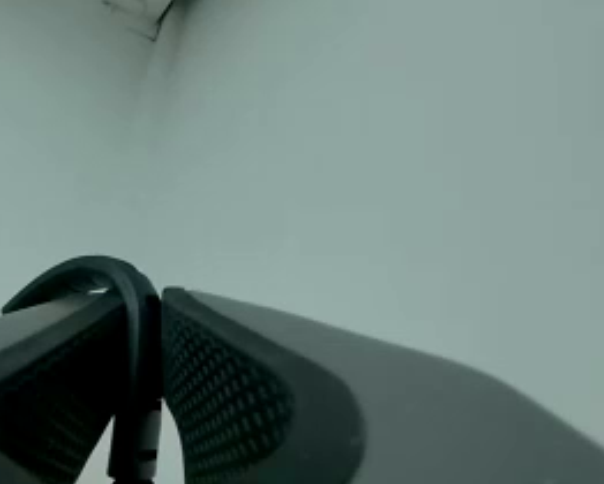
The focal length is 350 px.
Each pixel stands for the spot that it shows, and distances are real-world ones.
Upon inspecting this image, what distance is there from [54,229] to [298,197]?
885mm

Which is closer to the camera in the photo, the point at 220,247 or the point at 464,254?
the point at 464,254

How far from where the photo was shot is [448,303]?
16.16 inches

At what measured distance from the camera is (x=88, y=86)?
104.7cm

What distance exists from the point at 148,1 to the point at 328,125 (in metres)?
1.152

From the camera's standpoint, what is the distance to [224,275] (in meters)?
0.695

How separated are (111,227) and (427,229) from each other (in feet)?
3.468

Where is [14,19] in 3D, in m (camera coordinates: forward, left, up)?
(0.805, 1.028, 0.805)

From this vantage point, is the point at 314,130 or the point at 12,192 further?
the point at 12,192

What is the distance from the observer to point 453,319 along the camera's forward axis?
1.322ft

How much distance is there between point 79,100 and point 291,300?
1.082 m

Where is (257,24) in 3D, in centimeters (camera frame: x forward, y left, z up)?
(80.3, 8.1, 55.8)

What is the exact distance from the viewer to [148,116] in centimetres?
117.1

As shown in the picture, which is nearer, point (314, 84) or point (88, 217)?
point (314, 84)

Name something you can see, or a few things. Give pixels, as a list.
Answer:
- handle [144,342]

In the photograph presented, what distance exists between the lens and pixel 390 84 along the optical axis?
506 millimetres

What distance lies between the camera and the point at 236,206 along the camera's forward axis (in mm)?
718

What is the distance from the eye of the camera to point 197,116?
0.944m
